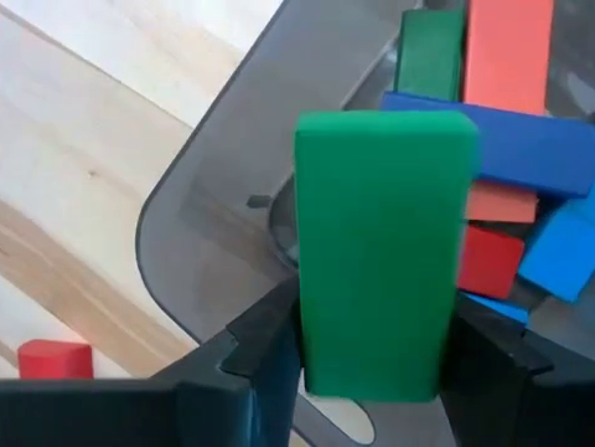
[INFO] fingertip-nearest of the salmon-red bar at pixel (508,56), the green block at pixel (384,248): the green block
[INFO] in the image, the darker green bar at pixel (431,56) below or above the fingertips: above
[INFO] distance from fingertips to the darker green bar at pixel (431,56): 0.101 metres
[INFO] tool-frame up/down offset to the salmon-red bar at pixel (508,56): 0.063 metres up
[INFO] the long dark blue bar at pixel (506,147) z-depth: 0.140 metres
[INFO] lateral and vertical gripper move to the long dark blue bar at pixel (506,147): 0.053 metres right; 0.032 metres up
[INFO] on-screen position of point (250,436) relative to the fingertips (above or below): below
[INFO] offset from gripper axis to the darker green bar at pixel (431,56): 0.031 metres right; 0.063 metres up
